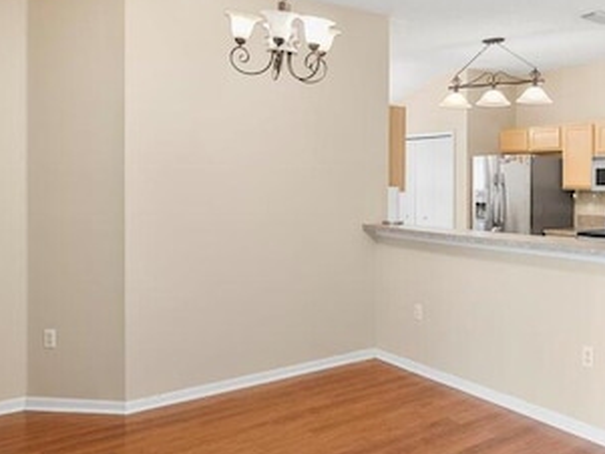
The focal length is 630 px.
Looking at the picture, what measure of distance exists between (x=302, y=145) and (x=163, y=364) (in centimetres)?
172

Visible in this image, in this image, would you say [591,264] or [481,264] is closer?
[591,264]

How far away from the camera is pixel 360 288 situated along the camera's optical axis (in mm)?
4914

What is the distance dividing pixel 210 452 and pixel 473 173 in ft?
16.4

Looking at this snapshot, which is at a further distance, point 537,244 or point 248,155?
point 248,155

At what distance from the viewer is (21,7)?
4190 mm

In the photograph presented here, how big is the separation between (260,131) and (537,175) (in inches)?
143

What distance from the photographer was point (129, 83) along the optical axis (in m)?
3.99

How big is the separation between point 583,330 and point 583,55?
403 cm

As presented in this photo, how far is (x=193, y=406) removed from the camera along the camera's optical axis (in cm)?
415

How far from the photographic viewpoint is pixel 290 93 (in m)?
4.52

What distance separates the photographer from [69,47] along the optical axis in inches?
162

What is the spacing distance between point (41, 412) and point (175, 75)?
2.21 meters

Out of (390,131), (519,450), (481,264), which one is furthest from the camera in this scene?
(390,131)

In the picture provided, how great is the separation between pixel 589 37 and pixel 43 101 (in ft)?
14.4

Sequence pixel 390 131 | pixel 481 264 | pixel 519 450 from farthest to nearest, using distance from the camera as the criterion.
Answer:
pixel 390 131 > pixel 481 264 > pixel 519 450

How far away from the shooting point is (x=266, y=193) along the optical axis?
4.47 m

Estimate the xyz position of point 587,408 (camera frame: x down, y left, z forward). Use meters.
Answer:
(1.00, -1.55, 3.21)

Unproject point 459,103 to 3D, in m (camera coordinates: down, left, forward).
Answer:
(-1.12, -1.42, 5.47)

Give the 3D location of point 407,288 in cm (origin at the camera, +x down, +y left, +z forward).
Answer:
(46, -80, 465)

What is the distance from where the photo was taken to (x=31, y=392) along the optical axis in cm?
431

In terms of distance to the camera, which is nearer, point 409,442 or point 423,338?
point 409,442

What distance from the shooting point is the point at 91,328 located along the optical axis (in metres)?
4.16
